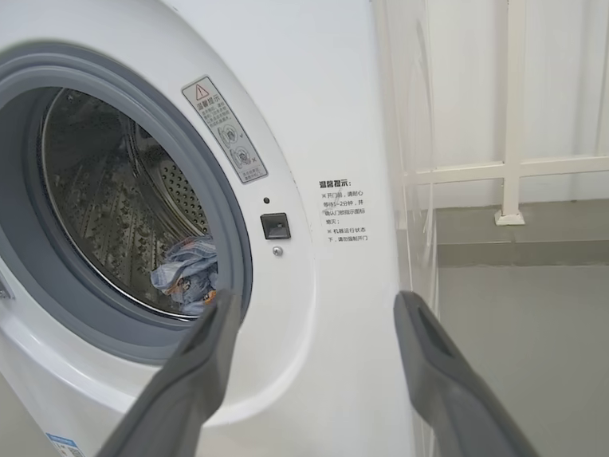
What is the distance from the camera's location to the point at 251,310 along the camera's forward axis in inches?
14.16

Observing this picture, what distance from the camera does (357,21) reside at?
0.721ft

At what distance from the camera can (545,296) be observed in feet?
2.890

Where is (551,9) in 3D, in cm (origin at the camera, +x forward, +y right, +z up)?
(84.8, 53.8, 47.9)

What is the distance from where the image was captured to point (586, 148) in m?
0.947

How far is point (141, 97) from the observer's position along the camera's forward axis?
0.965 feet

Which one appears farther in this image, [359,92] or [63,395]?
[63,395]

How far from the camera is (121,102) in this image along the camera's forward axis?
299 millimetres

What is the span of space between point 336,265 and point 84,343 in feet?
1.180

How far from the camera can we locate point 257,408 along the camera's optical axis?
395 mm

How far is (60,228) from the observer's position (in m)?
0.487

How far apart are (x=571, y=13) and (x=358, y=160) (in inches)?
35.64

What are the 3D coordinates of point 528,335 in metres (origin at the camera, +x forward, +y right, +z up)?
(0.777, 0.450, -0.215)

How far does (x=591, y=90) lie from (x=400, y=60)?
2.888ft

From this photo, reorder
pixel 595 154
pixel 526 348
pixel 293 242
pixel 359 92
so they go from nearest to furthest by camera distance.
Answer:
pixel 359 92 → pixel 293 242 → pixel 526 348 → pixel 595 154

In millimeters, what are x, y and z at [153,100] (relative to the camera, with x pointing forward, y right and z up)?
(296, -113, 95)

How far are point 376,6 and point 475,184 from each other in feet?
3.139

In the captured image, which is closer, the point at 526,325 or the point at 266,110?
the point at 266,110

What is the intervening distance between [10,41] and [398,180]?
325 millimetres

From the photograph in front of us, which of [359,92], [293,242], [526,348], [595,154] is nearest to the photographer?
[359,92]

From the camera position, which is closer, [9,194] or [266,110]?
[266,110]

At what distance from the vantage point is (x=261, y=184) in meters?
0.299

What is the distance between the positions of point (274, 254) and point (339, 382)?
12.6 centimetres
